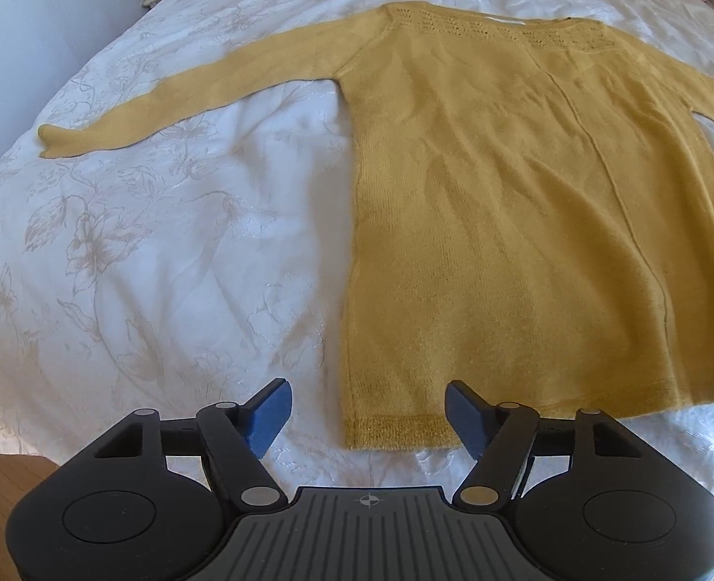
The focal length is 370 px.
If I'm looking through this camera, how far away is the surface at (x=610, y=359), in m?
0.166 metres

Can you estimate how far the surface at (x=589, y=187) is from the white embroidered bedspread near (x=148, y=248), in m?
0.314 metres

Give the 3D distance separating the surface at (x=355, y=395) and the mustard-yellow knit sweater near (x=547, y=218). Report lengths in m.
0.162 metres

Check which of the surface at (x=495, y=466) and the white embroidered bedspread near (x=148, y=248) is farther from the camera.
the white embroidered bedspread near (x=148, y=248)

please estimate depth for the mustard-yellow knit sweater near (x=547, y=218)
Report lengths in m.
0.213 metres

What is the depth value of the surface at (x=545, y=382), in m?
0.170 metres

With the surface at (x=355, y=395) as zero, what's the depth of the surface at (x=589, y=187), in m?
0.036 metres

